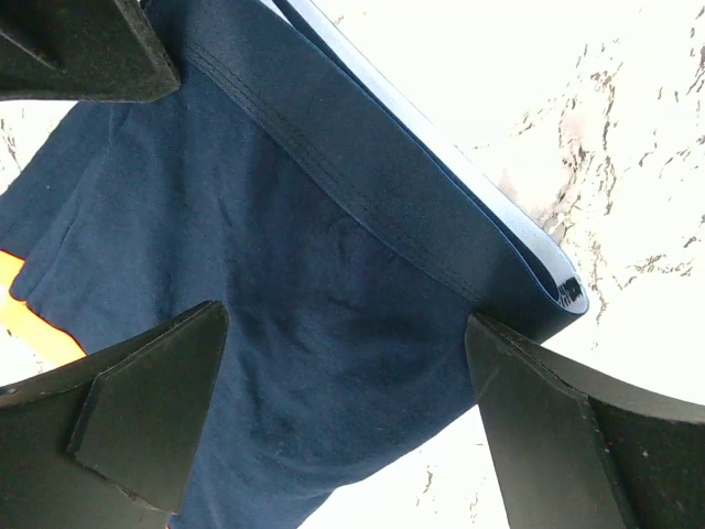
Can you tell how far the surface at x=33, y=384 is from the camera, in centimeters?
8.1 centimeters
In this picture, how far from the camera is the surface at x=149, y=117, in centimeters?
14.6 centimeters
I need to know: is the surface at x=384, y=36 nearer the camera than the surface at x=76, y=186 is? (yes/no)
yes
